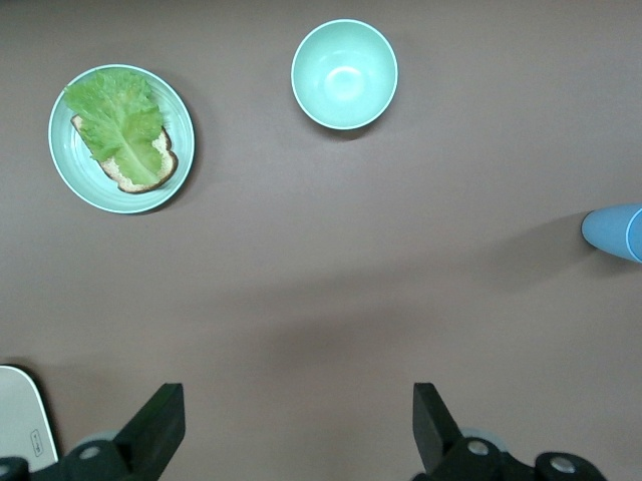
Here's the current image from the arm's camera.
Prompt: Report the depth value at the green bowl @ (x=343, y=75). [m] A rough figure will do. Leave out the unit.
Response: 0.54

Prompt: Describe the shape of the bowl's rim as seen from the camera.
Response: The bowl's rim is round, like a circle.

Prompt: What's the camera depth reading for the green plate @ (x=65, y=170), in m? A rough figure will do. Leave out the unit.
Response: 0.54

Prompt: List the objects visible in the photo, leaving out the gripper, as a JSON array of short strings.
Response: ["plate", "slice of bread", "lettuce leaf", "bowl", "blue cup", "white object with rounded corner"]

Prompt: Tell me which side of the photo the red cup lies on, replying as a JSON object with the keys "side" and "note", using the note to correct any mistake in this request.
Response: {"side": "right", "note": "The cup is blue, not red."}

